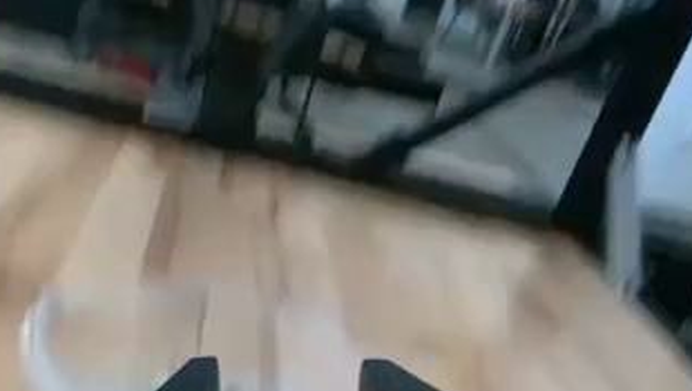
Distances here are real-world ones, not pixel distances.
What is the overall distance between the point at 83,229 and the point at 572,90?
0.49 meters

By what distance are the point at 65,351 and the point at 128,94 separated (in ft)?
1.32

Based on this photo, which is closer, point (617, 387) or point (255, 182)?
point (617, 387)

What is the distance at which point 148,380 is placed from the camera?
0.35m

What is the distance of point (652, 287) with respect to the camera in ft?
2.63

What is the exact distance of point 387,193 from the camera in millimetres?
744

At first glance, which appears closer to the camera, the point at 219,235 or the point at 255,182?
the point at 219,235

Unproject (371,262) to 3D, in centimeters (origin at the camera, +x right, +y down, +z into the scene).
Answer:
(1.8, 5.3, 57.5)

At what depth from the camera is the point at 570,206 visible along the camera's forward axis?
0.76 meters

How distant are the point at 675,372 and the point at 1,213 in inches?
19.74

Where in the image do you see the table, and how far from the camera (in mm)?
(467, 358), 483 mm

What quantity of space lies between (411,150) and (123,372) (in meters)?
0.45

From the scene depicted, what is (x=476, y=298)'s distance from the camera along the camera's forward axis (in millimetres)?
574

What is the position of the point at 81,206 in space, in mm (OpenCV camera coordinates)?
(-194, 7, 510)

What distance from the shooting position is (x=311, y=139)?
735 millimetres

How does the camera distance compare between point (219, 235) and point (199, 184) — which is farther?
point (199, 184)

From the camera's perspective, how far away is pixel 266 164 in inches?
28.48

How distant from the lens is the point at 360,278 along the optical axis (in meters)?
0.54
